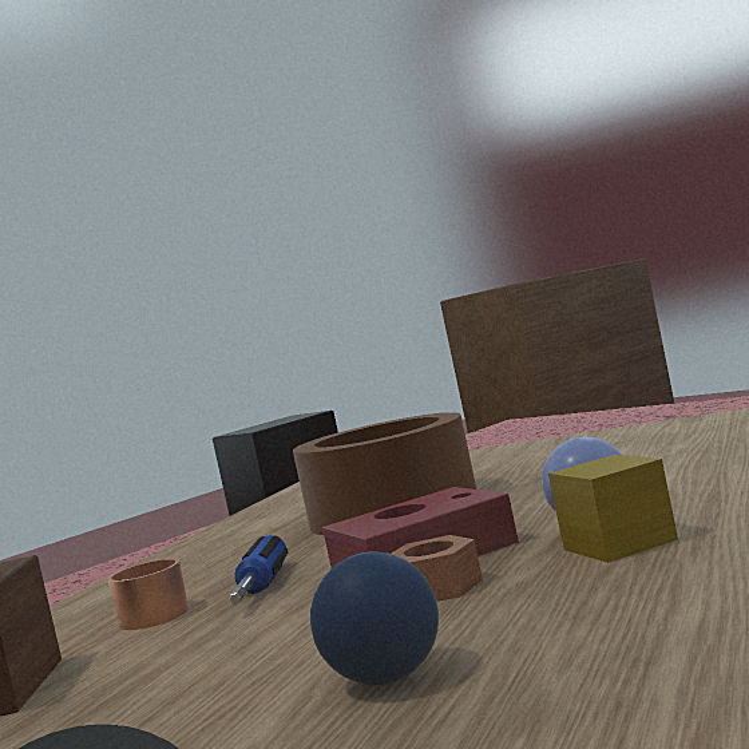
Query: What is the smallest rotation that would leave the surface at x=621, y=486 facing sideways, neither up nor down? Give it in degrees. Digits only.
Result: 0
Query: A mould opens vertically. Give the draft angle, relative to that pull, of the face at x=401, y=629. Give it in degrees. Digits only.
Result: 0
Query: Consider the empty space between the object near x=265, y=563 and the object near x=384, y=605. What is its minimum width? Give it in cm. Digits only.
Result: 10
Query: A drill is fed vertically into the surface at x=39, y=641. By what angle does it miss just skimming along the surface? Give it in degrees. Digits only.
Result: 0
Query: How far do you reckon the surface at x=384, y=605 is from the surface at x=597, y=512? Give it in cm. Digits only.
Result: 12
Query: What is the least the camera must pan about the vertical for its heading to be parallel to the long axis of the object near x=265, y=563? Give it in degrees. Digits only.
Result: 5
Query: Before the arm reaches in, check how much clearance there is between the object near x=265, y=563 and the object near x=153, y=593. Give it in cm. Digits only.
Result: 2
